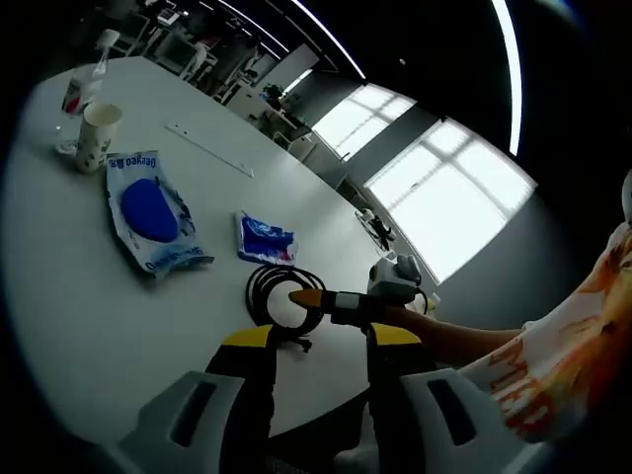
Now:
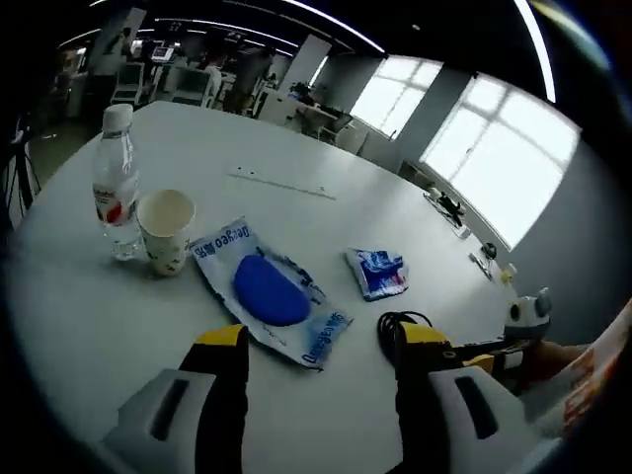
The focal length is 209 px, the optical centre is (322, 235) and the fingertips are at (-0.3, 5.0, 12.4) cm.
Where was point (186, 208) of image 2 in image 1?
[116, 115]
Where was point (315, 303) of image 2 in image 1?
[183, 234]
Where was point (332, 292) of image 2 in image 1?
[205, 234]
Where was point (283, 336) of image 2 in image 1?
[141, 243]
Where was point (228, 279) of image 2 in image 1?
[121, 188]
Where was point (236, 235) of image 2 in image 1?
[144, 162]
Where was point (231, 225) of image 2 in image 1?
[144, 153]
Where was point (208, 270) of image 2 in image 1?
[111, 176]
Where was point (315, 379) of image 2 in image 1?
[154, 296]
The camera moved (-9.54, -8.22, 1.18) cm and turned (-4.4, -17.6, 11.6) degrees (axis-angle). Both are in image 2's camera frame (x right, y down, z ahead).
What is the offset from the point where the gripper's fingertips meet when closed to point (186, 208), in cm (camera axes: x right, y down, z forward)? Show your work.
Same point in image 1: (116, 115)
Lens distortion: too large to triangulate
Depth by eye ≈ 19.1 cm
Right of the camera ≈ -14.9 cm
Down from the camera ≈ -2.9 cm
Offset = (right, down, depth) - fingertips = (-14.9, -2.9, 19.1) - (-0.3, 5.0, 12.4) = (-14.6, -7.9, 6.7) cm
Is that point where the fingertips would close? no
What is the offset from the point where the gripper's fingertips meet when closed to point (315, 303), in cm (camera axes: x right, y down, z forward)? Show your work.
Same point in image 1: (183, 234)
Lens distortion: significant, but it mostly cancels in the depth
With the camera's turn undone = (183, 234) rotated by (4.4, 17.6, -11.6) degrees = (262, 237)
Disparity in y = 237 - 303 = -66 px
Pixels from centre = 237 - 235 = 2 px
Depth = (focal length · move down - pixels from centre · move ahead) / disparity = (209 · (-8.22) - 2 · 1.18) / (-66) = (-1717.98 - 2.36) / (-66) = -1720.34 / (-66) = 26.1 cm
Right of the camera ≈ -0.9 cm
Down from the camera ≈ 8.9 cm
Offset = (right, down, depth) - fingertips = (-0.9, 8.9, 26.1) - (-0.3, 5.0, 12.4) = (-0.6, 3.9, 13.7) cm
Is that point where the fingertips would close? no
